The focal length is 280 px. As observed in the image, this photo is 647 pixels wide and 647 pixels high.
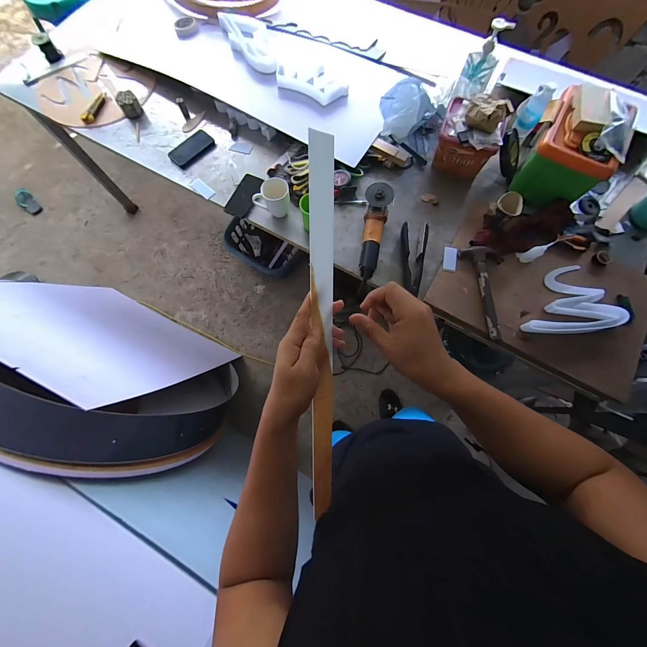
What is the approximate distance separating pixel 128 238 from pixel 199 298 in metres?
0.638

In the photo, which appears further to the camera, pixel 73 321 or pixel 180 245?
pixel 180 245

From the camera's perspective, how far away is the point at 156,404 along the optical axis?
106.5 centimetres

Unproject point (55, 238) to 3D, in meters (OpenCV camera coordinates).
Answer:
(-1.649, -0.521, 1.745)

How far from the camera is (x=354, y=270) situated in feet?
2.914

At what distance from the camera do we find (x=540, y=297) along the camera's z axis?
0.844 metres

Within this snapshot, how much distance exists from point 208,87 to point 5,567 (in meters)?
1.470

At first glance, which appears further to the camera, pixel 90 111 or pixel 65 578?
pixel 90 111

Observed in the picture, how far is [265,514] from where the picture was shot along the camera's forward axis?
0.357m

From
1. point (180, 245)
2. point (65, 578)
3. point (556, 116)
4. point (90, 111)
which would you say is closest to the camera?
point (65, 578)

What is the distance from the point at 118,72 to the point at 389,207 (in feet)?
3.978

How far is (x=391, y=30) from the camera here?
1.211 meters

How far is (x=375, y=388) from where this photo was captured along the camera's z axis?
1.498 metres

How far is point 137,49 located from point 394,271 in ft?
4.463

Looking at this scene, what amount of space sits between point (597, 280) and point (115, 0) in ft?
7.155

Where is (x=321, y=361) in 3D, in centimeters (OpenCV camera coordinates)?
(-0.3, 5.5, 41.1)

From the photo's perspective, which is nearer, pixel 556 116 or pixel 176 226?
pixel 556 116

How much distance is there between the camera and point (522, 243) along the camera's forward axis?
0.874m

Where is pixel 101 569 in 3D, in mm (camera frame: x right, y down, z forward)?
(-471, 522, 602)

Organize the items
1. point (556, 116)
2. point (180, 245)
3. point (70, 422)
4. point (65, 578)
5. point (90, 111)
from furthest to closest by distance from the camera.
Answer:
point (180, 245)
point (90, 111)
point (556, 116)
point (70, 422)
point (65, 578)

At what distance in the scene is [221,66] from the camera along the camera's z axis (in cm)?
109.7

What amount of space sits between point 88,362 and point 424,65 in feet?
5.426

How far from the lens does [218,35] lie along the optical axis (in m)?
1.119
